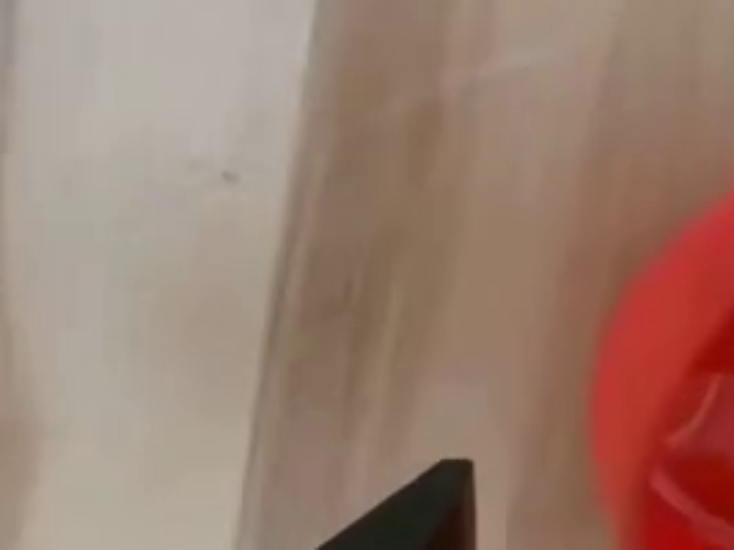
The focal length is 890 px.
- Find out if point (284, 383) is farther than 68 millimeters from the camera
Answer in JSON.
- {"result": true}
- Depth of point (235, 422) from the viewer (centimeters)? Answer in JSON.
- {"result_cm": 15.6}
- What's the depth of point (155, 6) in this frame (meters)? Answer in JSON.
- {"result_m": 0.146}
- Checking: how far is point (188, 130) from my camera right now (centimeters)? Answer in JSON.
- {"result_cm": 14.9}
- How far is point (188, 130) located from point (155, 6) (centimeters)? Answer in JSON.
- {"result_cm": 1.8}
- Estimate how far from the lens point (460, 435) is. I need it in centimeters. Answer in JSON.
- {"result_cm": 15.4}
